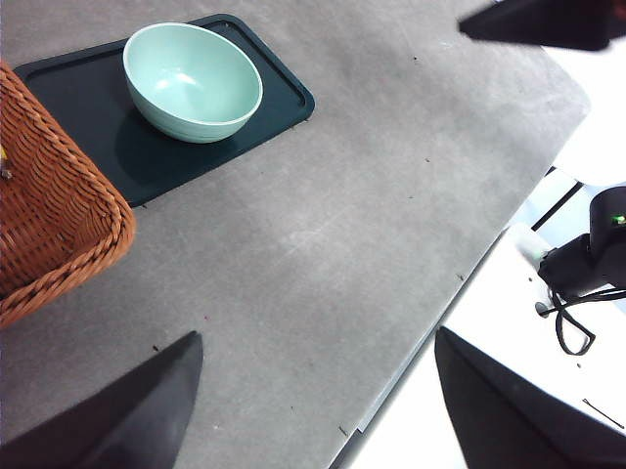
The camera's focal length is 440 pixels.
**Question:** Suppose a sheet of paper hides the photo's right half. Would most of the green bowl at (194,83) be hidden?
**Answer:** no

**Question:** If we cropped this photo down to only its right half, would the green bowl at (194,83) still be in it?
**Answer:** no

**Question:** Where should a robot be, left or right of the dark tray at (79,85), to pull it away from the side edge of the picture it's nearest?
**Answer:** right

